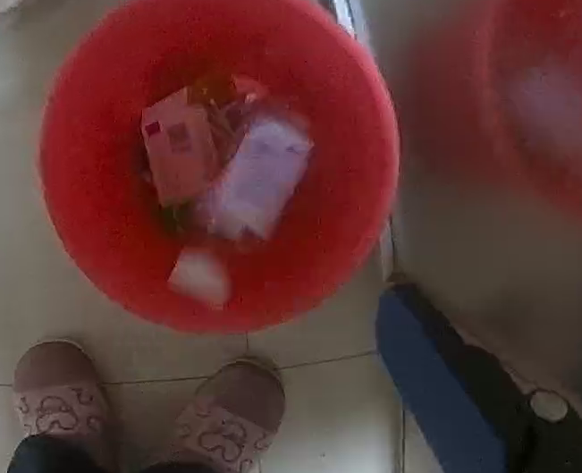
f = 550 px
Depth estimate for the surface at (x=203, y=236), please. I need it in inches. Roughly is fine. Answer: It's roughly 20 inches from the lens.
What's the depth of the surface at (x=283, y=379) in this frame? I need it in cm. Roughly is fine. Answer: Maybe 58 centimetres.
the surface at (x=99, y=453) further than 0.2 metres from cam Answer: yep
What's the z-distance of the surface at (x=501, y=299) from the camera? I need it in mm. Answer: It's roughly 286 millimetres from the lens.
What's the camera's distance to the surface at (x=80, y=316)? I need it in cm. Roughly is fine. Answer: Its depth is about 57 centimetres.
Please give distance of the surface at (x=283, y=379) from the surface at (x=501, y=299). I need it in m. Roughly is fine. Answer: Around 0.34 metres.
